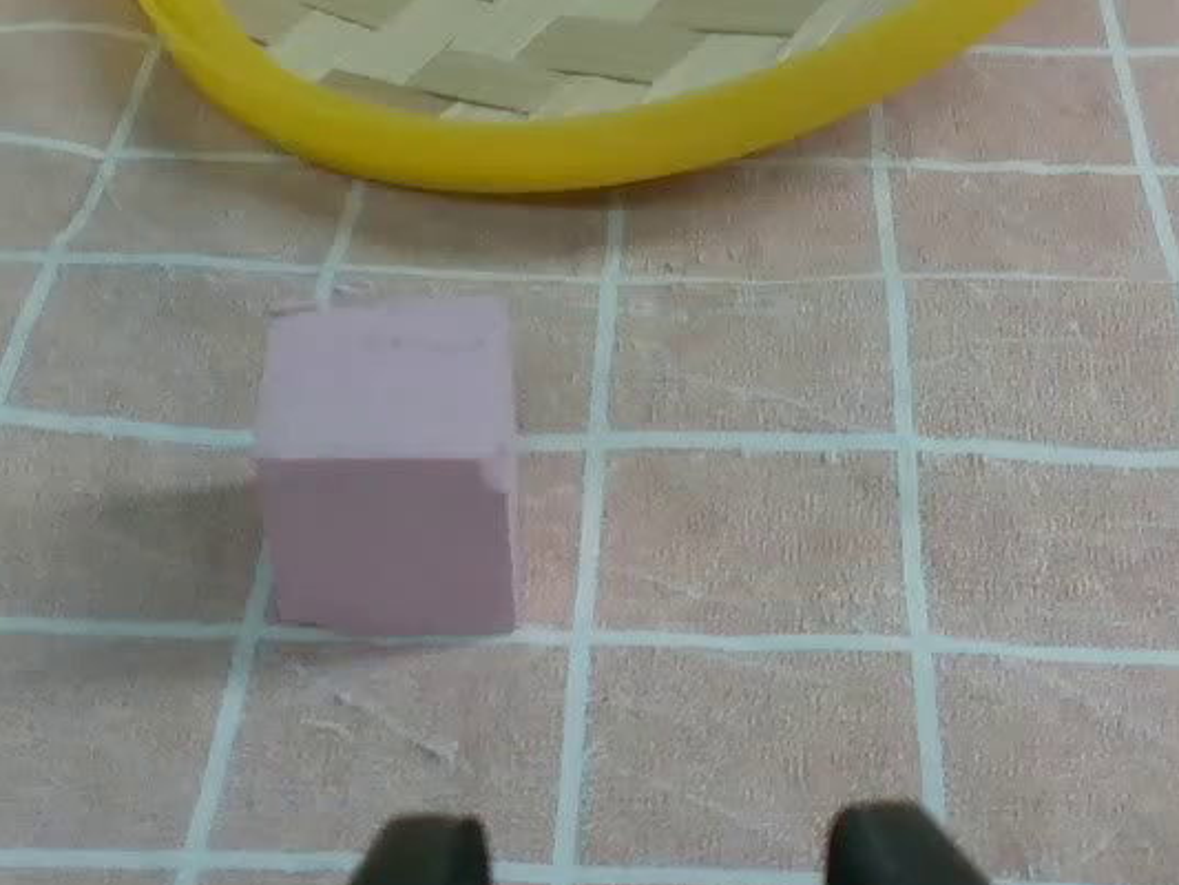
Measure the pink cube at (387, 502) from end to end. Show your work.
Actual size: about 4.8 cm
Edges: (387, 304), (387, 633)
Size in the image = 633 - 304 = 329 px
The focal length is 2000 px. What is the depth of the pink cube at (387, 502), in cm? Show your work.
Distance = focal length * actual size / size in the image = 2000 * 4.8 / 329 = 29.2 cm
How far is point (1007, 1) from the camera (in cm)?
34.6
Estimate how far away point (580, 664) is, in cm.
29.1
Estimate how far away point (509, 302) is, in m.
0.352
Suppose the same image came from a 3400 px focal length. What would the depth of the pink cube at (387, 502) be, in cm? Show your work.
Distance = focal length * actual size / size in the image = 3400 * 4.8 / 329 = 49.6 cm
